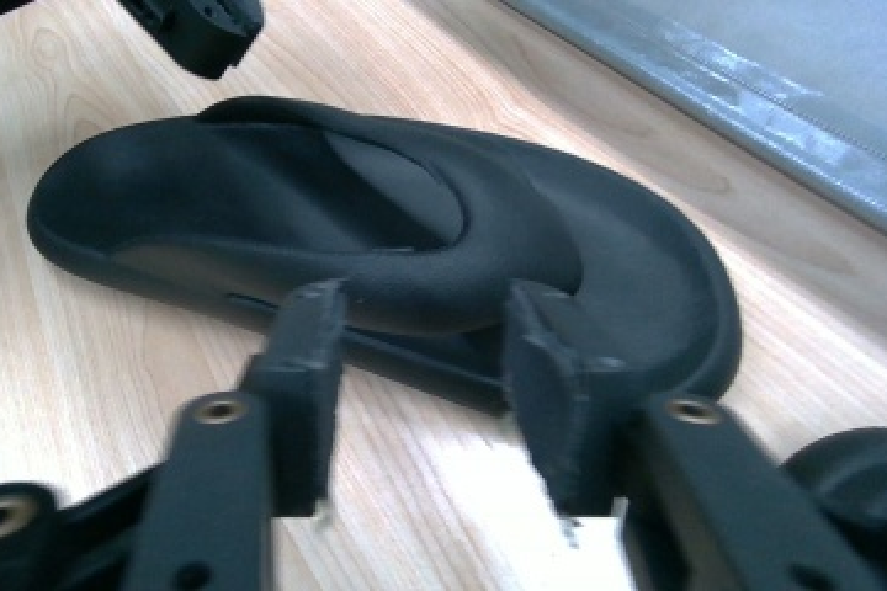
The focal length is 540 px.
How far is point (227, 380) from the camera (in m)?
0.202
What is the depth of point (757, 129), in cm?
22.1
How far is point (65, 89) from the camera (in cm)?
32.6
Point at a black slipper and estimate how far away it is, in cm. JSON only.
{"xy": [218, 208], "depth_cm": 19.9}
